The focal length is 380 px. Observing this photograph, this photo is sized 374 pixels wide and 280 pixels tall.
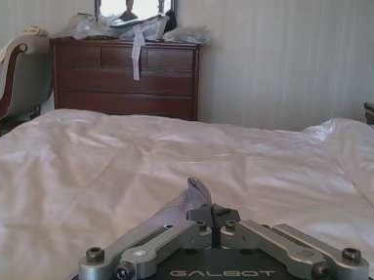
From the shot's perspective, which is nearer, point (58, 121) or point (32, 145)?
point (32, 145)

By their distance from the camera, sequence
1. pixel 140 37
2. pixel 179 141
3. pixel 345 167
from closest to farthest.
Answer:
pixel 345 167 < pixel 179 141 < pixel 140 37

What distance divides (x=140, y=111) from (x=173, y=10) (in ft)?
3.134

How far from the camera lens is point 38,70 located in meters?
3.113

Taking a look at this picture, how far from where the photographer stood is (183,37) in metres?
2.935

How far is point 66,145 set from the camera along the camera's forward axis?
3.903 ft

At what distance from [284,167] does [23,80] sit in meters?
2.485

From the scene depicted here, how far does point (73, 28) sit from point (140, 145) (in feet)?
7.063

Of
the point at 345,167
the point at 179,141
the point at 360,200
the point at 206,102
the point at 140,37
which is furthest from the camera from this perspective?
the point at 206,102

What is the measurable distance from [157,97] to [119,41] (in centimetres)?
51.9

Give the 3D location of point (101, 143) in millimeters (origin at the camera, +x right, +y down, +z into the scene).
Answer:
(-271, 9, 1225)

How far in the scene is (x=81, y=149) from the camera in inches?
45.04

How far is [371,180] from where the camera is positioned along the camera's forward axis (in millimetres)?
919

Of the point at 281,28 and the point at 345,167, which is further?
the point at 281,28

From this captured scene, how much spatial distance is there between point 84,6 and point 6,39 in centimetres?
80.6

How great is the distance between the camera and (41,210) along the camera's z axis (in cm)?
75.9

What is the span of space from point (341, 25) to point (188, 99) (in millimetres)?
1497

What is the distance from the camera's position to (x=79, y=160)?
104.2 cm

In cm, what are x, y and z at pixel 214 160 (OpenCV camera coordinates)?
(7.7, 5.8, 108.8)

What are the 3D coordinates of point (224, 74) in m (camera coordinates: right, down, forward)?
(0.334, -0.592, 3.437)

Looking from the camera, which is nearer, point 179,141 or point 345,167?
point 345,167

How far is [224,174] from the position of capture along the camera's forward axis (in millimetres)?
1015

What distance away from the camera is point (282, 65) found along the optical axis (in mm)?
3383
